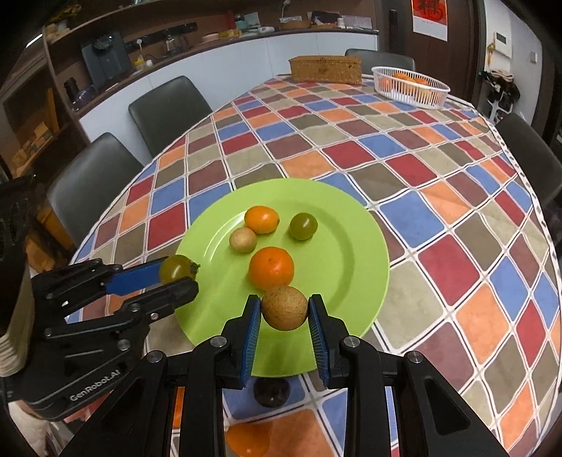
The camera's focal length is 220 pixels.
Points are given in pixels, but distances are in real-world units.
**Question:** Please determine how far apart point [189, 171] and point [238, 379] are. Tell me briefly.
**Answer:** Roughly 0.371m.

**Question:** I'd like the distance from the camera to point [179, 273]. Tell me briefly.
**Answer:** That's 0.134m.

**Question:** How far is point [238, 379] from me, looking through this camera? Tell me briefly.
**Answer:** About 0.064m.

**Question:** Calculate the distance from point [392, 125] to point [305, 354]. Tell me briefly.
**Answer:** 0.439m

**Question:** distance point [413, 288] and point [326, 378]
Tell me briefly.
**Answer:** 0.156m

**Question:** What depth does the camera see point [413, 288] at? Tell me briefly.
**Answer:** Somewhere near 0.178m.

**Question:** Can you tell how much farther the camera is from point [392, 125] than from point [326, 378]? Tell me briefly.
**Answer:** About 0.293m.

**Question:** What's the range from the camera to point [305, 354]? Tell me briefly.
**Answer:** 0.148m from the camera.

